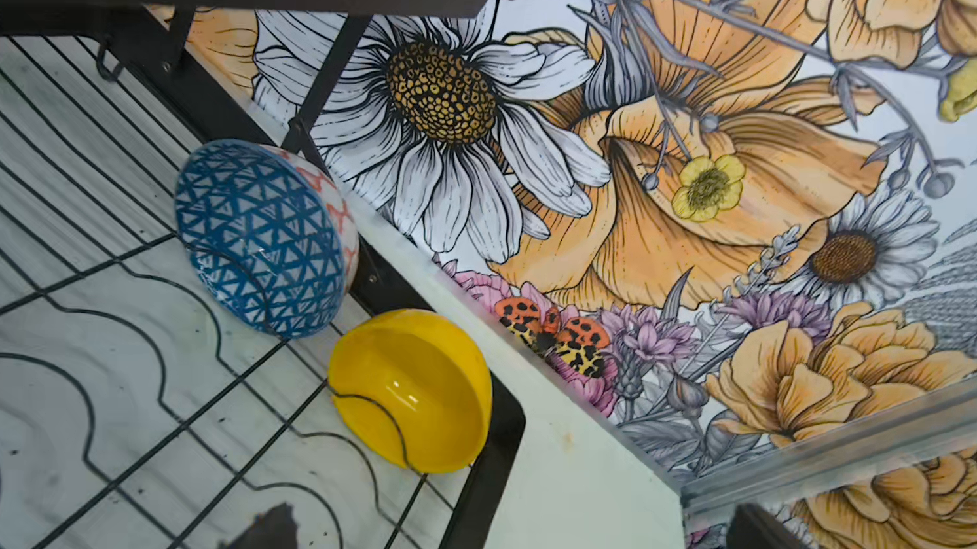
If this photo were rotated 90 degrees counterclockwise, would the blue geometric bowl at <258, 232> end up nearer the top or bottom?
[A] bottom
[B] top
A
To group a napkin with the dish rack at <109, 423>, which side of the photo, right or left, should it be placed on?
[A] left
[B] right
A
